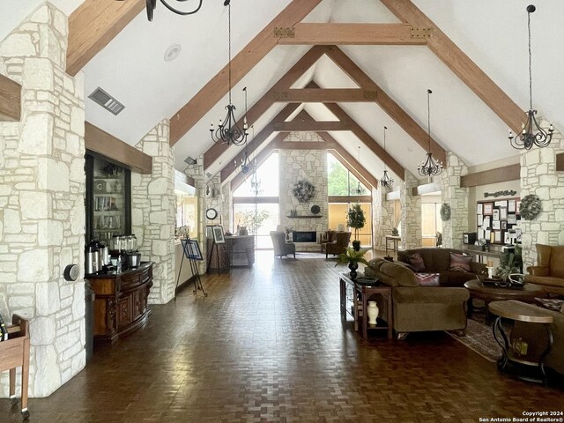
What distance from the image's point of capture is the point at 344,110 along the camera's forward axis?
12.5 m

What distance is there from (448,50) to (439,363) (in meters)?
5.37

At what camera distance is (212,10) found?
198 inches

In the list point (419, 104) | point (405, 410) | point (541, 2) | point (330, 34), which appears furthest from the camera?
point (419, 104)

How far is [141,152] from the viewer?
634cm

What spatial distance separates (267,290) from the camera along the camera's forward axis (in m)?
7.80

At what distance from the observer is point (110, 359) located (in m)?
4.14

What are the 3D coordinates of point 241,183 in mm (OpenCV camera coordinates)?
(-1825, -1264, 16484)

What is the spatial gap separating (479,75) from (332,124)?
254 inches

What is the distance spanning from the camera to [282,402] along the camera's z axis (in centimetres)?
313

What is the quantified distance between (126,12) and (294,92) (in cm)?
652

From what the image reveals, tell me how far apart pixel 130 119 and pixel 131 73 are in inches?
40.0

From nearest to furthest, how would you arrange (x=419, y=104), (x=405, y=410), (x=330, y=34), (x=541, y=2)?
(x=405, y=410) → (x=541, y=2) → (x=330, y=34) → (x=419, y=104)

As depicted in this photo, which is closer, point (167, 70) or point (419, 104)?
point (167, 70)

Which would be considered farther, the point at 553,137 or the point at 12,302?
the point at 553,137

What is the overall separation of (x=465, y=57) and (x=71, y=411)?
25.0ft

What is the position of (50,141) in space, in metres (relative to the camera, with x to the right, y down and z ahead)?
(-2.13, -0.65, 3.34)

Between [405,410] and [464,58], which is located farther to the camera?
[464,58]

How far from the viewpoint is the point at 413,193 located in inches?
516

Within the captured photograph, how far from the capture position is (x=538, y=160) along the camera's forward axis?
676 centimetres

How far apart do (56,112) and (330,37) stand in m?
4.74

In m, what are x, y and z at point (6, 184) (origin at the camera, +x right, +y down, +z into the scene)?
(-2.50, -0.24, 3.29)

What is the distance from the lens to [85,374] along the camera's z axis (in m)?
3.74
